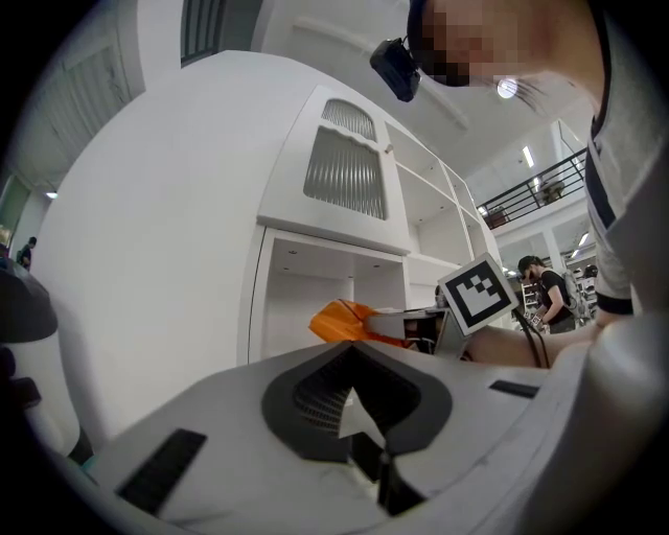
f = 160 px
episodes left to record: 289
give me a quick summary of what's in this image A fisheye view from a gripper shows a tall white cabinet with open shelves, an orange item near a black-and-white marker, and people in a bright indoor space.
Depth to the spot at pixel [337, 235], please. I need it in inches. Somewhere near 10.3 inches.
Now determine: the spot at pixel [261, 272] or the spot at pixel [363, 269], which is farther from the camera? The spot at pixel [363, 269] is farther.
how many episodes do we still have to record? There are 289 episodes left to record.
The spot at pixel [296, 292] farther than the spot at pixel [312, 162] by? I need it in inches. The spot at pixel [296, 292] sits 6.7 inches further back.
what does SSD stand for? Solid-state drive
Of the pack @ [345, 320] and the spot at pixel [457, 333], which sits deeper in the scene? Probably the pack @ [345, 320].
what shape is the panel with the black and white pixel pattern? It's square.
